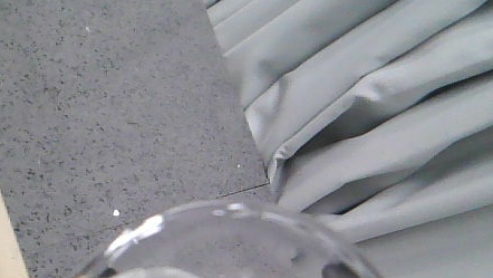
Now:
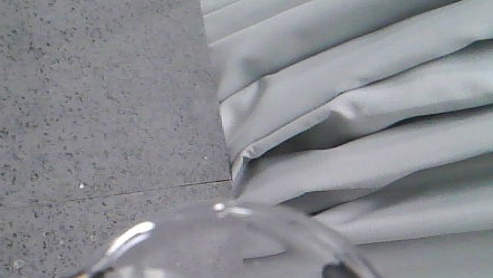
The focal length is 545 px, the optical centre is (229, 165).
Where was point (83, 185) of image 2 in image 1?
[117, 212]
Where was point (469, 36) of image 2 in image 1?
out of view
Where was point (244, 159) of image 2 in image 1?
[278, 160]
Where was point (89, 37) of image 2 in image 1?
[102, 68]
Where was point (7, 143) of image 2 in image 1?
[35, 183]
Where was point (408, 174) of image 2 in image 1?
[448, 146]
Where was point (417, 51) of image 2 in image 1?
[433, 19]
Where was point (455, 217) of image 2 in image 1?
out of view
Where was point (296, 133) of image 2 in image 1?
[324, 125]
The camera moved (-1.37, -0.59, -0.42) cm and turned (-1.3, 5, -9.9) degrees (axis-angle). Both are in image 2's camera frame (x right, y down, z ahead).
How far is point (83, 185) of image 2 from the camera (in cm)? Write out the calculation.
Match in image 1: (117, 212)
Lens distortion: small
Corrected for the turn = (117, 212) rotated by (1.3, -5, 9.9) degrees = (61, 176)
Parallax in x = 61 − 83 = -22 px
Pixels from centre = 61 − 229 = -168 px
Depth = (focal length × move right − pixels from centre × move ahead) / parallax = (545 × (-1.37) − (-168) × (-0.42)) / (-22) = (-746.65 − 70.56) / (-22) = -817.21 / (-22) = 37.1 cm
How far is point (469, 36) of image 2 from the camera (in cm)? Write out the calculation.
Match in image 1: out of view, so can't triangulate
Depth by eye ≈ 45.1 cm
